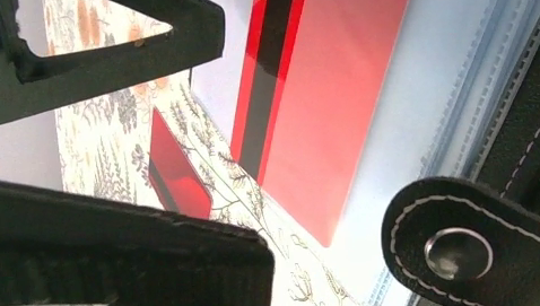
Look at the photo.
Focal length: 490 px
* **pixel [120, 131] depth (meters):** 0.367
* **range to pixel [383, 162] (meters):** 0.112
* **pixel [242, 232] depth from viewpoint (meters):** 0.071
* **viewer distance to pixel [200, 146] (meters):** 0.241
